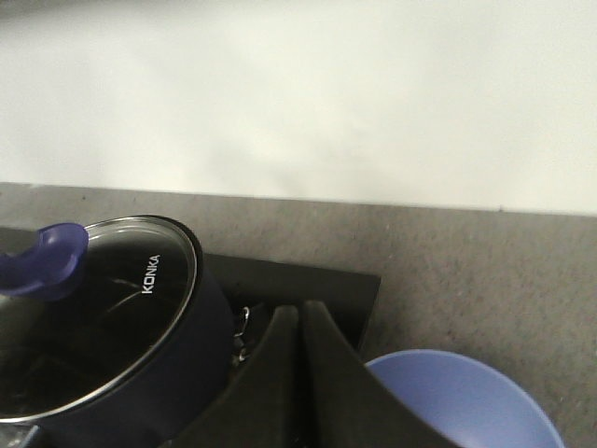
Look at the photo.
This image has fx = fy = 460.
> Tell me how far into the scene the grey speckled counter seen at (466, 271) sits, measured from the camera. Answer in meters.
Close to 0.433m.
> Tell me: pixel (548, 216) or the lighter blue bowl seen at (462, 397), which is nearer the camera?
Looks like the lighter blue bowl seen at (462, 397).
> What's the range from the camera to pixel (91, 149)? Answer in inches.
About 24.3in.
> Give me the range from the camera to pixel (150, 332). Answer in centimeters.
Its depth is about 28.6cm.
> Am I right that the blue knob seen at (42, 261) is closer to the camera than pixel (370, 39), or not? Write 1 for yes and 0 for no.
1
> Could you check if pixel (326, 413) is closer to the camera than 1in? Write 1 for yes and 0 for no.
0
